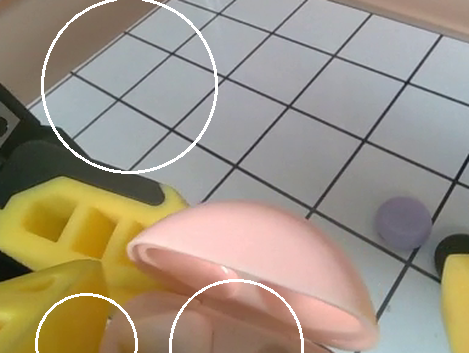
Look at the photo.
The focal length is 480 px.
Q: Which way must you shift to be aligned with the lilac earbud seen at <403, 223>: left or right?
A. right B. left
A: A
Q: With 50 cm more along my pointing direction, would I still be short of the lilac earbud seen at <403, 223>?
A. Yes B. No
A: B
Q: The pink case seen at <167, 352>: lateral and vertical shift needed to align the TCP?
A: left by 2.0 cm and down by 0.8 cm
